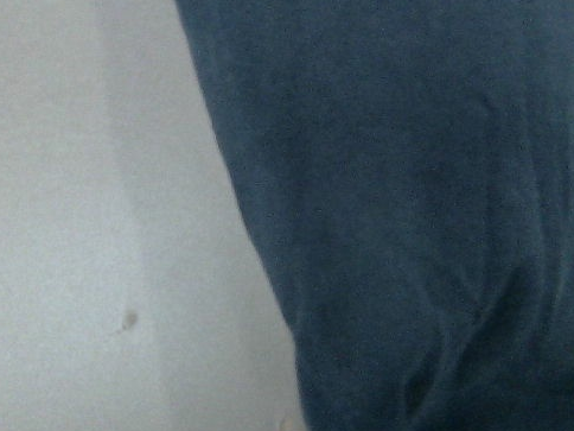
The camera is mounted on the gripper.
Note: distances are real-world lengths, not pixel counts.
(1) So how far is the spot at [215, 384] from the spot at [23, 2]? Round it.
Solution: Around 5 inches.
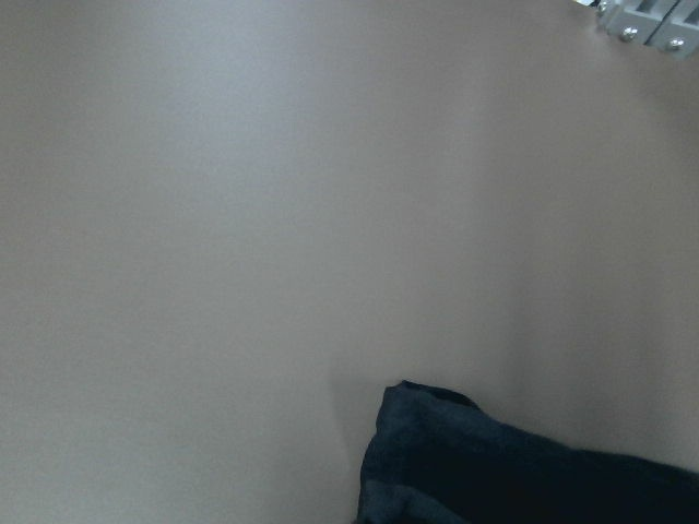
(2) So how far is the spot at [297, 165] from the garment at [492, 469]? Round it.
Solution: Around 7 inches.
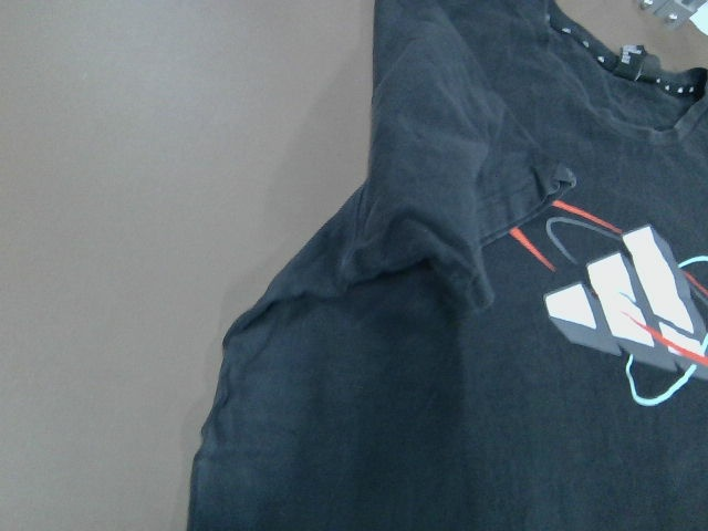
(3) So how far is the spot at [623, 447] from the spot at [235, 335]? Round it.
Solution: Around 9 inches.
